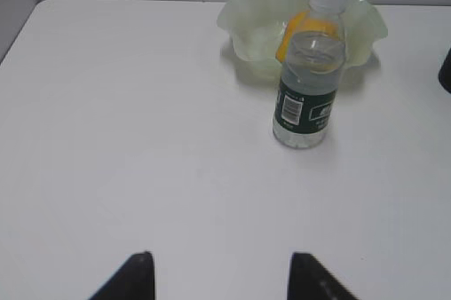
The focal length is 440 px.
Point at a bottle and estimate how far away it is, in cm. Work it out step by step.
Pixel: (315, 56)
Opposite edges: (285, 55), (341, 70)
Apparent size = sqrt((341 - 285)^2 + (70 - 55)^2) = 58 px
Real size: about 5.4 cm
Depth = focal length * real size / apparent size = 440 * 5.4 / 58 = 41.0 cm
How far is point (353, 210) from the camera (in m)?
0.423
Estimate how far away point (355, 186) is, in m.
0.443
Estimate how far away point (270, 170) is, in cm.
45.7
